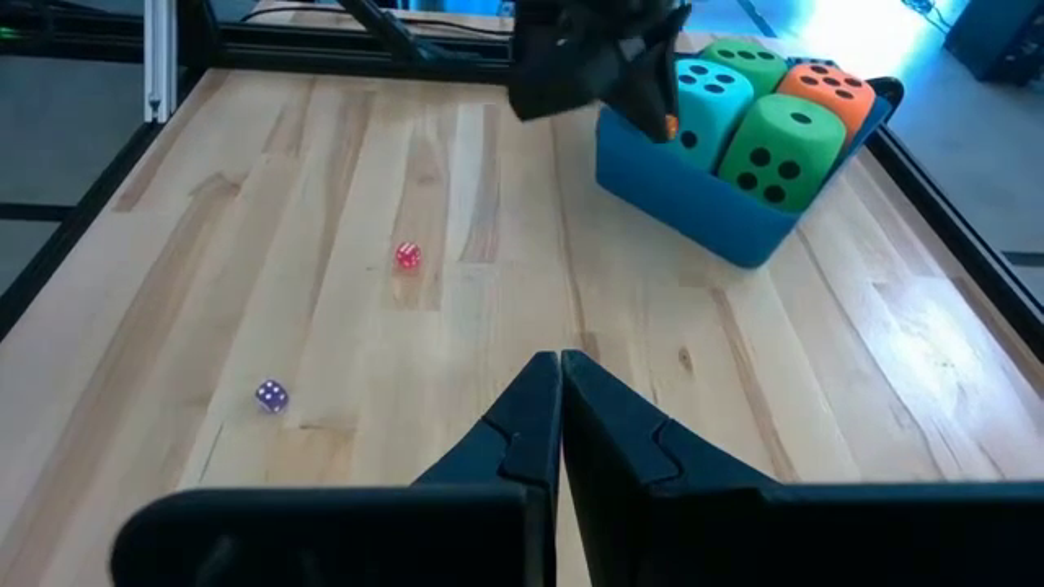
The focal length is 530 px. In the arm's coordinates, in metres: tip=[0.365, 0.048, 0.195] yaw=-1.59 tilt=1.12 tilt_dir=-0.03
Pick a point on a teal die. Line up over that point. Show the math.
Teal die: at (715, 92)
Where the gripper would land: below the image
Gap right in the image ≈ 0.163 m
Gap up in the image ≈ 0.382 m
Image right, in the arm's axes = (cos(yaw), sin(yaw)) = (cos(-1.59), sin(-1.59)) = (-0.019, -1.000)
Image up, in the arm's axes = (-sin(yaw), cos(yaw)) = (1.000, -0.019)
Move = gap right × image right + gap up × image up = 0.163 × (-0.019, -1.000) + 0.382 × (1.000, -0.019) = (0.379, -0.170) m
Goal = tip + move = (0.365, 0.048) + (0.379, -0.170) = (0.744, -0.122) m
Distance to move = √(0.379² + (-0.170)²) = 0.415 m
Lined up before moving (within 0.02 m)? 0.415 ≥ 0.02, so no
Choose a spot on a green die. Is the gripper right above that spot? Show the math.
Green die: at (785, 147)
Where the gripper would land: below the image
Gap right in the image ≈ 0.207 m
Gap up in the image ≈ 0.315 m
Image right, in the arm's axes = (cos(yaw), sin(yaw)) = (cos(-1.59), sin(-1.59)) = (-0.019, -1.000)
Image up, in the arm's axes = (-sin(yaw), cos(yaw)) = (1.000, -0.019)
Move = gap right × image right + gap up × image up = 0.207 × (-0.019, -1.000) + 0.315 × (1.000, -0.019) = (0.311, -0.213) m
Goal = tip + move = (0.365, 0.048) + (0.311, -0.213) = (0.676, -0.165) m
Distance to move = √(0.311² + (-0.213)²) = 0.377 m
Lined up (within 0.02 m)? 0.377 ≥ 0.02, so no
